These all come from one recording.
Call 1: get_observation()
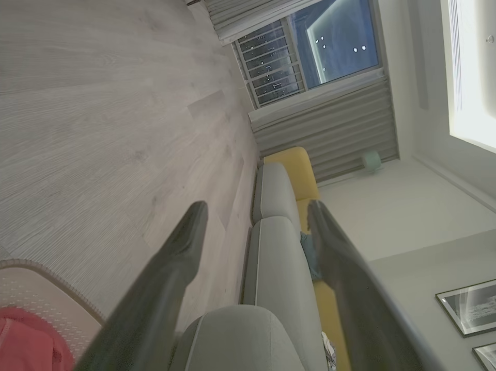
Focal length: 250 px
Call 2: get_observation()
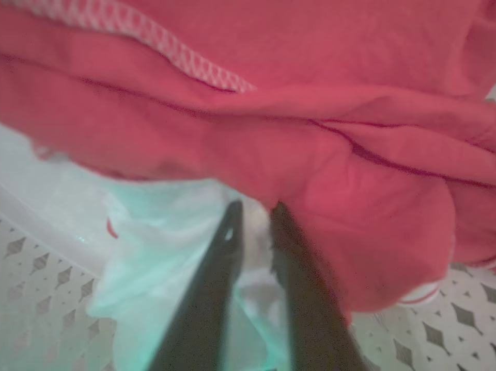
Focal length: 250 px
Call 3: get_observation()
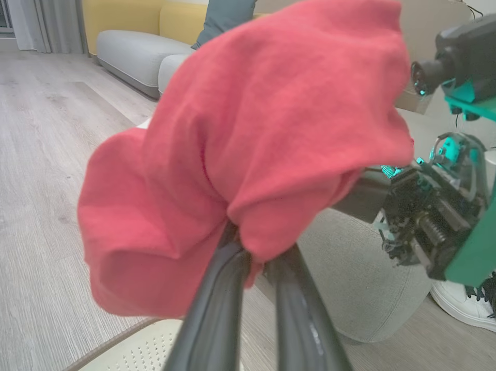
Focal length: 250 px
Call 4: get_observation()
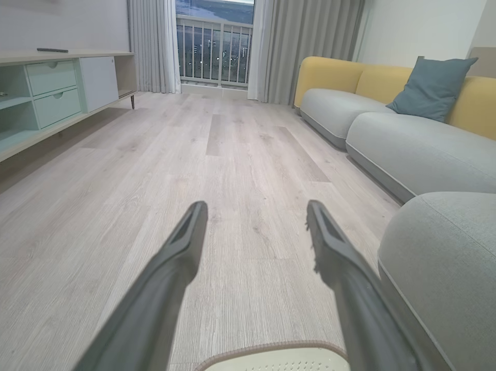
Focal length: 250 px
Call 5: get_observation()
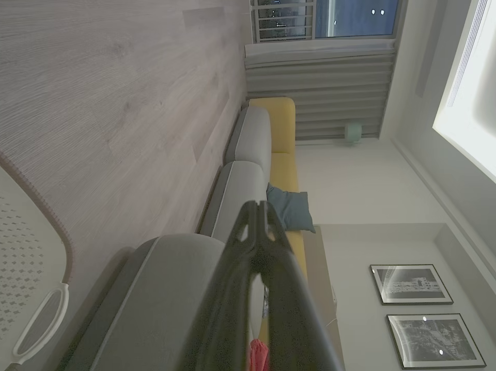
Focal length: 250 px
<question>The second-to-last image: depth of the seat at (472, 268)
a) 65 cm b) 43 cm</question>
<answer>b</answer>
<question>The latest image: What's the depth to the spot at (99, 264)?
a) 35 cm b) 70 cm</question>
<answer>b</answer>
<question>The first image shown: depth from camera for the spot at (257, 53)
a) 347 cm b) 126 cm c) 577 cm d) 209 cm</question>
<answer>a</answer>
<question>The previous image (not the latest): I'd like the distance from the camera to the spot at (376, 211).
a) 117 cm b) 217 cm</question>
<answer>a</answer>
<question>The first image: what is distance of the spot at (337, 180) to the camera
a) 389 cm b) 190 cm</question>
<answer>a</answer>
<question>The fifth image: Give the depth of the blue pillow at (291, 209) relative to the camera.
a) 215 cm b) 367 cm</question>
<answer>a</answer>
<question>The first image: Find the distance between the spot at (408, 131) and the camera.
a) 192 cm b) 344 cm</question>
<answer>b</answer>
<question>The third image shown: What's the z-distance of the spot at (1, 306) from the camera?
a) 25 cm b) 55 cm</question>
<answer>b</answer>
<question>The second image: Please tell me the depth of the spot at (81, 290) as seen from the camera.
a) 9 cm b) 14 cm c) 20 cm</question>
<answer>b</answer>
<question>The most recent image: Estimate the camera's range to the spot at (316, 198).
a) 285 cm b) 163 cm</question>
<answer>a</answer>
